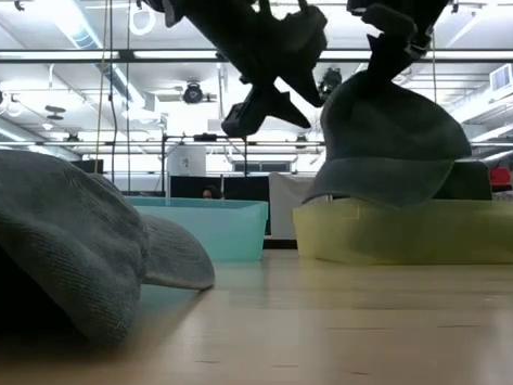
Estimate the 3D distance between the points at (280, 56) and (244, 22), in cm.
5.4
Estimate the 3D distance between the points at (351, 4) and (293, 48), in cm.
17.9
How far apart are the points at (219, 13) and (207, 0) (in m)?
0.02
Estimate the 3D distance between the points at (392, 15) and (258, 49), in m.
0.14
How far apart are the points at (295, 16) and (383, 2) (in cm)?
9.9
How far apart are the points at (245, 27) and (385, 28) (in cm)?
14.8
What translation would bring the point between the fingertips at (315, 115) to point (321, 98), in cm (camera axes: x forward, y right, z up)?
-0.6, 0.7, 2.1
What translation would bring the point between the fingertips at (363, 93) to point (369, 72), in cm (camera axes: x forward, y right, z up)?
-2.3, -0.2, 2.2
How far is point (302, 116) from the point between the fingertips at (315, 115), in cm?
3.3
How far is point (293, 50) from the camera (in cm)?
33.3
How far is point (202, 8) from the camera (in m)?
0.35
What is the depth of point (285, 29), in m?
0.35
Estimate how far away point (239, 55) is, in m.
0.38
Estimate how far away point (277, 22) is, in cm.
36.7
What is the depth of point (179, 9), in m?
0.34
